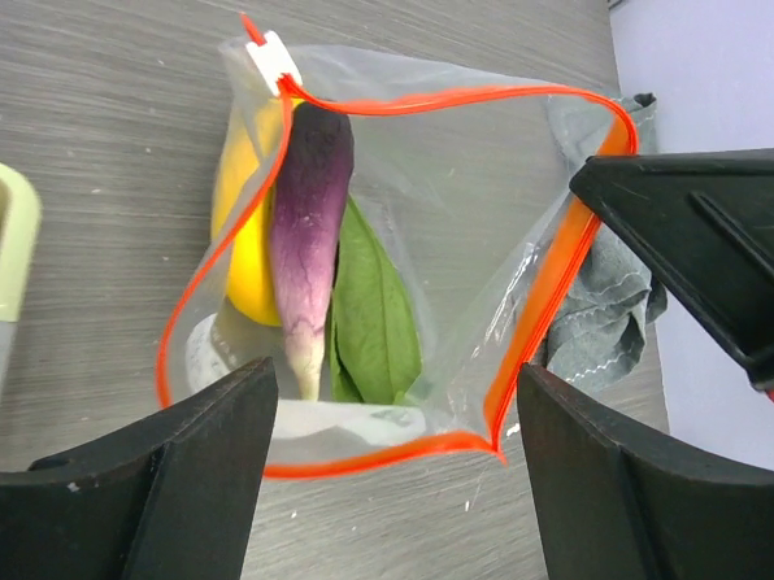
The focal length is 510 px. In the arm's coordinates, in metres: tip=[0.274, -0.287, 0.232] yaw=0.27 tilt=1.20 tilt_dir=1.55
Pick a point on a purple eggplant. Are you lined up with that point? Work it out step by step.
Purple eggplant: pixel (317, 169)
Where the gripper would land, going straight down: (191, 399)
Gap right in the image: about 0.025 m
Gap up in the image: about 0.119 m
Image right, in the arm's axes = (cos(yaw), sin(yaw)) = (cos(0.27), sin(0.27)) = (0.964, 0.267)
Image up, in the arm's axes = (-sin(yaw), cos(yaw)) = (-0.267, 0.964)
Move = gap right * image right + gap up * image up = 0.025 * (0.964, 0.267) + 0.119 * (-0.267, 0.964) = (-0.008, 0.121) m
Target = tip + move = (0.274, -0.287) + (-0.008, 0.121) = (0.266, -0.166) m
Distance to move = sqrt((-0.008)^2 + 0.121^2) = 0.121 m
Lined up (within 0.02 m)? 0.121 >= 0.02, so no
